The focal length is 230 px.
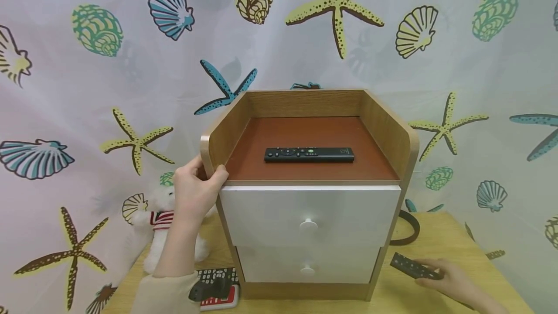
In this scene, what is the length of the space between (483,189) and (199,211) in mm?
726

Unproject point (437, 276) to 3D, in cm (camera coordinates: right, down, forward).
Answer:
(29.9, 28.1, 48.4)

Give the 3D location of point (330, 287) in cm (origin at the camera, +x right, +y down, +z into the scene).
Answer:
(7.9, 32.5, 51.5)

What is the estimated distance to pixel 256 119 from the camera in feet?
1.939

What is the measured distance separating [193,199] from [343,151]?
24.9cm

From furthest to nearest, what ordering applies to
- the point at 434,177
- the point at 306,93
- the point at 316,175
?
the point at 434,177
the point at 306,93
the point at 316,175

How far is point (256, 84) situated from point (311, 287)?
1.757 ft

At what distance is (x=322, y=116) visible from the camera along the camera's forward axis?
59.2 centimetres

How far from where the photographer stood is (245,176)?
363mm

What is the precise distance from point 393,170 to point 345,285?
1.076ft

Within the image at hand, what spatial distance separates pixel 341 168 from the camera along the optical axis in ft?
1.228

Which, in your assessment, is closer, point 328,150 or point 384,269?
point 328,150

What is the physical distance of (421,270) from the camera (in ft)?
1.632

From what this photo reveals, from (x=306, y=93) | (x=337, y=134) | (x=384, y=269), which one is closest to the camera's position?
(x=337, y=134)

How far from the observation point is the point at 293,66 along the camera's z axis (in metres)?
0.550

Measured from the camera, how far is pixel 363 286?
513 millimetres

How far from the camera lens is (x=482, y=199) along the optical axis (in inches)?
25.51

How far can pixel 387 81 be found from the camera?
0.564 m

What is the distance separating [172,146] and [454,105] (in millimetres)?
769

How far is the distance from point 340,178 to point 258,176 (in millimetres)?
128

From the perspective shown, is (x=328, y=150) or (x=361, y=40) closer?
(x=328, y=150)

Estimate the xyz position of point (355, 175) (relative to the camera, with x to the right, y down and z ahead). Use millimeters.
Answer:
(94, 35, 361)

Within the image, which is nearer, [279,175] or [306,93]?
[279,175]
